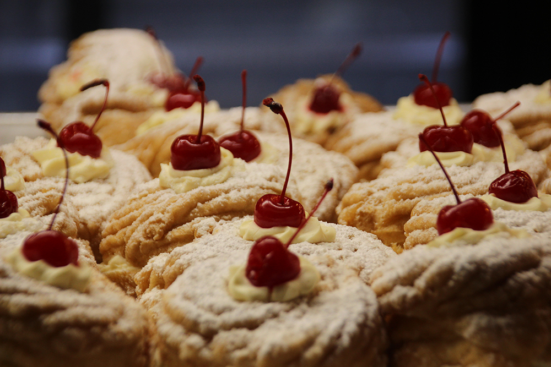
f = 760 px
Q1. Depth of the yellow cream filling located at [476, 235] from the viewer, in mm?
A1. 255 mm.

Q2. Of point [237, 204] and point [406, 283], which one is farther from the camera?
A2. Point [237, 204].

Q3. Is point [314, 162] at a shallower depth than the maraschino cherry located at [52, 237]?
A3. No.

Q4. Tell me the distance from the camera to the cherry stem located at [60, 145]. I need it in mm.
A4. 278 mm.

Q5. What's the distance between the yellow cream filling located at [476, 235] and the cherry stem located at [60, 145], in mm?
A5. 150 mm.

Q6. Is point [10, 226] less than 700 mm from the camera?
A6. Yes.

